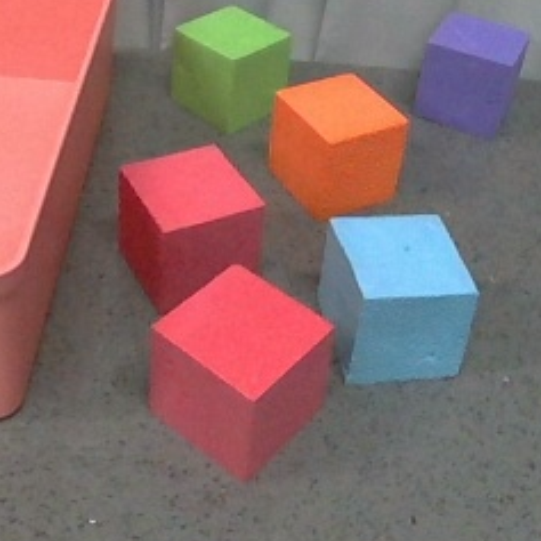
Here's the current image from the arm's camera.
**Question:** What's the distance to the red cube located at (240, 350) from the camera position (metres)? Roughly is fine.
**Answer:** 0.40 m.

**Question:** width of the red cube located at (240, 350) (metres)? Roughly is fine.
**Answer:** 0.08 m.

